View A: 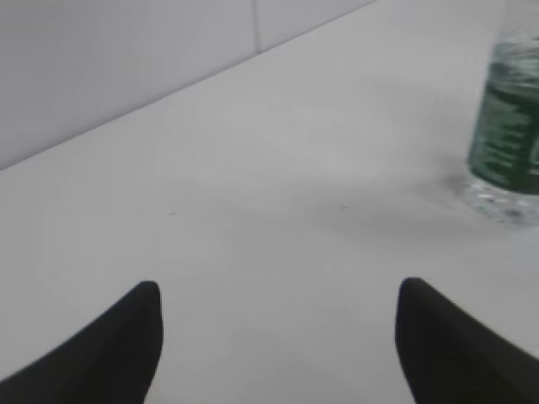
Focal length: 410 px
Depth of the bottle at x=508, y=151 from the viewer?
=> about 220 mm
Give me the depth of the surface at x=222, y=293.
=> about 216 mm
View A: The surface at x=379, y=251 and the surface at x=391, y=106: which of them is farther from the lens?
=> the surface at x=391, y=106
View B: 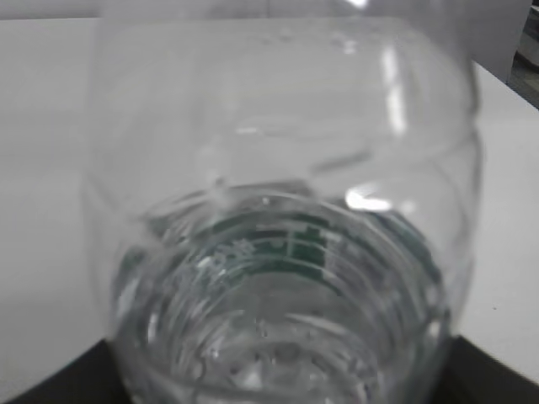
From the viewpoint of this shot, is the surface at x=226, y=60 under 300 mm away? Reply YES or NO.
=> NO
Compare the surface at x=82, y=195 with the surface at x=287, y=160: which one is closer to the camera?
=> the surface at x=82, y=195
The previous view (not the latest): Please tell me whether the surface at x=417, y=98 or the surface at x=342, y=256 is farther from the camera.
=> the surface at x=417, y=98
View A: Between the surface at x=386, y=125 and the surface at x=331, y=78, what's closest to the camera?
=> the surface at x=386, y=125
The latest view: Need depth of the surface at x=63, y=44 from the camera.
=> about 443 mm
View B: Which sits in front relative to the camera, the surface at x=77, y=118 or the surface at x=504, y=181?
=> the surface at x=504, y=181
